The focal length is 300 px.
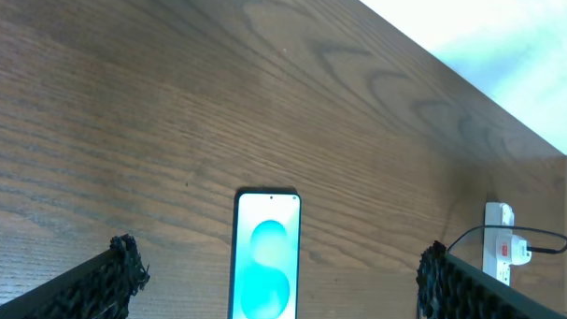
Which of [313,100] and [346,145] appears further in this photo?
[346,145]

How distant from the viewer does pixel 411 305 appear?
0.439 meters

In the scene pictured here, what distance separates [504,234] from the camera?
53.9cm

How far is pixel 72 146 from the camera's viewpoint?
227 mm

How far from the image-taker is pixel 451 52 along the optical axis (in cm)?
48.8

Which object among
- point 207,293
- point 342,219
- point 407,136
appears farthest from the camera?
point 407,136

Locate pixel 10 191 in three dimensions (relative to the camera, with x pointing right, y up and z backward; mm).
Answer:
(-189, -22, -206)

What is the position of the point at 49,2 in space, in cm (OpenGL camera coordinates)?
(-17.7, 11.8, -22.4)

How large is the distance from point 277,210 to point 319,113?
12.8 cm

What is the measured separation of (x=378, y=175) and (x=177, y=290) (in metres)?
0.285

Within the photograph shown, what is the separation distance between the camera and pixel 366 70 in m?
0.413

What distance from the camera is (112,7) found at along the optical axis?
0.247m

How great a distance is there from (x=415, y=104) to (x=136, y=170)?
0.405 m

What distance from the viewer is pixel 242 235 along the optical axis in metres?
0.293

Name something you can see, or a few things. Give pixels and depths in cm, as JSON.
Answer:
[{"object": "phone", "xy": [266, 258], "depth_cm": 30.3}, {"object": "socket", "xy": [491, 264], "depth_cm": 54.2}]

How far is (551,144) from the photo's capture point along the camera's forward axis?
796 mm

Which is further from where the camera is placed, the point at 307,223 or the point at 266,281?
the point at 307,223

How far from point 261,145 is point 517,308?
269 millimetres
